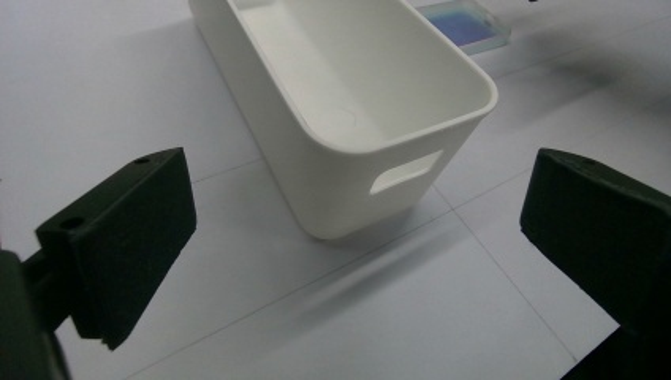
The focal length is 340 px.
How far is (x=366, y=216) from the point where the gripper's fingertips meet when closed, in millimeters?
92

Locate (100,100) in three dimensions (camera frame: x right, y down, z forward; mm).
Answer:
(-174, -66, 252)

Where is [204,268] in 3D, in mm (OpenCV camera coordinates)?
(-74, 44, 194)

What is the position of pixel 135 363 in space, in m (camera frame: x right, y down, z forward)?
(-0.097, 0.084, 0.165)

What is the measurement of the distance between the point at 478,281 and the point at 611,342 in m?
0.080

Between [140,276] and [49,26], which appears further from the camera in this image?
[49,26]

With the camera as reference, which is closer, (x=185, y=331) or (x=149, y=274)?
(x=149, y=274)

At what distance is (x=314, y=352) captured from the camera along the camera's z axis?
0.578 feet

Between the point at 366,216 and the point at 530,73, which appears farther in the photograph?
the point at 530,73

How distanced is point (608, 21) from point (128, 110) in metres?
0.523

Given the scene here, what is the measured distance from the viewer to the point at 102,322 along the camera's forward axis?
0.061 metres

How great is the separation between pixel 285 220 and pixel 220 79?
139 mm

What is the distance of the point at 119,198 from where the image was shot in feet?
0.212

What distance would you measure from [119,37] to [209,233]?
0.691 feet

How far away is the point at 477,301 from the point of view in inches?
7.91

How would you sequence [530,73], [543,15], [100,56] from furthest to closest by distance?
1. [543,15]
2. [530,73]
3. [100,56]

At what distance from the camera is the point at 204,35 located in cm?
28.6

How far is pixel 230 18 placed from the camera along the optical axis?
18.0 cm

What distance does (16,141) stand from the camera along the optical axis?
224mm

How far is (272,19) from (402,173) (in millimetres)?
224

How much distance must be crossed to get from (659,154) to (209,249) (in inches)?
14.41

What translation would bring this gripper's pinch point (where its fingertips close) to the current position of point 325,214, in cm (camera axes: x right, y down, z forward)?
(-1.0, 1.7, 6.8)

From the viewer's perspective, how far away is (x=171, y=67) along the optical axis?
27.9 centimetres

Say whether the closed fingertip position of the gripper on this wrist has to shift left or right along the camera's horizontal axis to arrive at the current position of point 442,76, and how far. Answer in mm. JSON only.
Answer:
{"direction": "right", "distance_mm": 53}

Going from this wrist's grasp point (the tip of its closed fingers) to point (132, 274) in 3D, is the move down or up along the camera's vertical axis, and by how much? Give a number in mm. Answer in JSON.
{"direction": "down", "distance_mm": 21}

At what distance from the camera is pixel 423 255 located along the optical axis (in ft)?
0.699

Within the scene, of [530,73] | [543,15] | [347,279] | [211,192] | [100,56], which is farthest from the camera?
[543,15]
